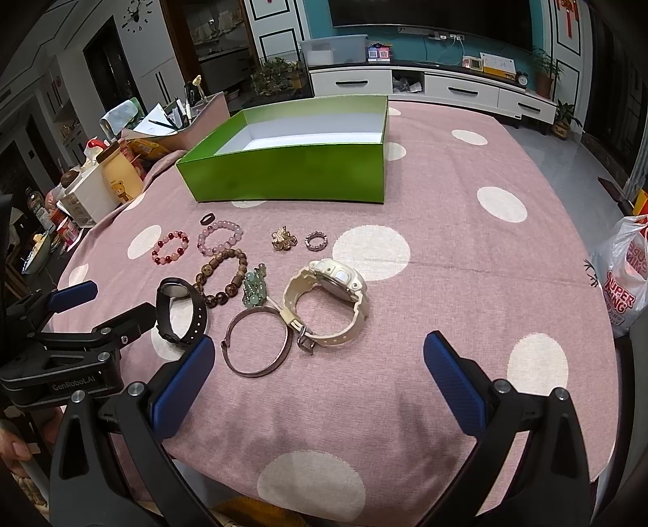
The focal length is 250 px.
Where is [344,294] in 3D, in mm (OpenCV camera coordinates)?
(18, 23, 183)

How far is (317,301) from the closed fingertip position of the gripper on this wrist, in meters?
0.078

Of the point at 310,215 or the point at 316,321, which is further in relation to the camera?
the point at 310,215

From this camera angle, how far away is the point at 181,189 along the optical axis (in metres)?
0.390

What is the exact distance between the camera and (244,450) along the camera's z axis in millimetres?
136

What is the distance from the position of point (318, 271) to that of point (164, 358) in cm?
17.0

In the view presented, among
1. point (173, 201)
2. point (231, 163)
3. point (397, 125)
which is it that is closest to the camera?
point (231, 163)

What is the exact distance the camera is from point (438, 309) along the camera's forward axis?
0.183 metres

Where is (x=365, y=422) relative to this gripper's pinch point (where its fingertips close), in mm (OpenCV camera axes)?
(29, 70, 12)

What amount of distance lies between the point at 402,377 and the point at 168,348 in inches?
8.19

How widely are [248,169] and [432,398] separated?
293mm

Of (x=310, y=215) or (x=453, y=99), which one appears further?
(x=453, y=99)

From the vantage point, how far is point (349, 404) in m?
0.151

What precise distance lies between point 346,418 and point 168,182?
0.512m

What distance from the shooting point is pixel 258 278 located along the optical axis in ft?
0.724

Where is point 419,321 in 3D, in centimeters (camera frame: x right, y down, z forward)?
(7.7, 4.5, 18.0)

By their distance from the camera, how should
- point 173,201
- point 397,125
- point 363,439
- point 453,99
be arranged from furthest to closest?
point 453,99
point 397,125
point 173,201
point 363,439

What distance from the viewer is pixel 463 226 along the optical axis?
23.1cm

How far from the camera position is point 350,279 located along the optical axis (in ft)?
0.559

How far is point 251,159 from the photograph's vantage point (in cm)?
25.9

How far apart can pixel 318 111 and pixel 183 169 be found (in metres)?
0.246

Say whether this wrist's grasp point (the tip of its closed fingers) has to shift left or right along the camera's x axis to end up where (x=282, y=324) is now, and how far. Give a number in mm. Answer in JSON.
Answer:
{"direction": "left", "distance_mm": 33}

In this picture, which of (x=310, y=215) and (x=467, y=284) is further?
(x=310, y=215)

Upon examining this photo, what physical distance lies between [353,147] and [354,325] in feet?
0.541

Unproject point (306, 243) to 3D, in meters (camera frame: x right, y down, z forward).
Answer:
(-0.013, -0.019, 0.245)

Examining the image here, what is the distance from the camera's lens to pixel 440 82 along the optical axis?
4.211 ft

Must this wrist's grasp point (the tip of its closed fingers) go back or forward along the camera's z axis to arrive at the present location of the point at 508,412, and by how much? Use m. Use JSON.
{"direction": "back", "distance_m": 0.079}
